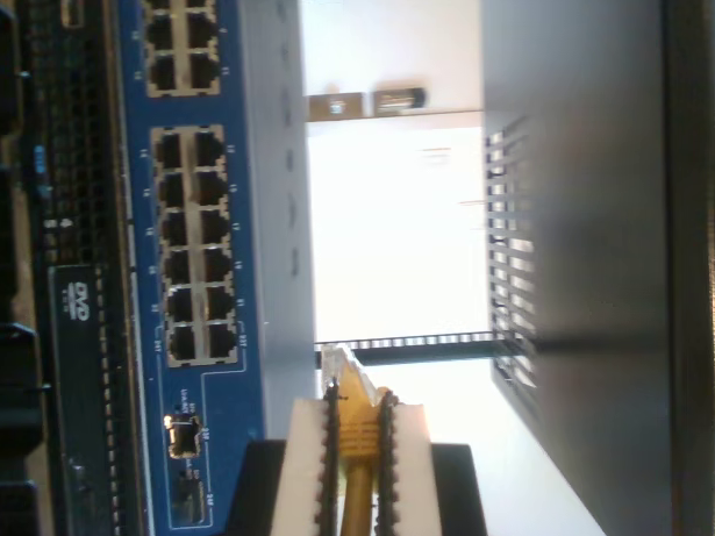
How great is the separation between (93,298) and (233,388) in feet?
0.194

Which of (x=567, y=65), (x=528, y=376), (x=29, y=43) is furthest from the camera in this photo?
(x=528, y=376)

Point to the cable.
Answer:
[356,434]

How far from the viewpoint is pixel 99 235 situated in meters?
0.248

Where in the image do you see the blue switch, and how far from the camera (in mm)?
(207, 219), 258 mm

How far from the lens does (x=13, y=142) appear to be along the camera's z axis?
9.60 inches

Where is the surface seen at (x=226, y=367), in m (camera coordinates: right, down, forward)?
(-0.049, 0.037, 0.264)

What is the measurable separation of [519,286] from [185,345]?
34.0 cm

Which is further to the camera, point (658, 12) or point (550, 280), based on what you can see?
point (550, 280)

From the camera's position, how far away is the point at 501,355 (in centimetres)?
64.5

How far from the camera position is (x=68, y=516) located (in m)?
0.256

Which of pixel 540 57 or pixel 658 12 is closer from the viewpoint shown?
pixel 658 12

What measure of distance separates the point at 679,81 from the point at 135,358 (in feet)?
0.710

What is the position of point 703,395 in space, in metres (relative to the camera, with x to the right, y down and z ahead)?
(0.124, 0.046, 0.255)

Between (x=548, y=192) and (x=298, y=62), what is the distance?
0.573 ft

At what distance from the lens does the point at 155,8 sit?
0.249 m

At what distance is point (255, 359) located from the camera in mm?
264

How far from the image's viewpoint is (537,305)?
0.484 meters

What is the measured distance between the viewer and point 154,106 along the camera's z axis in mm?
253
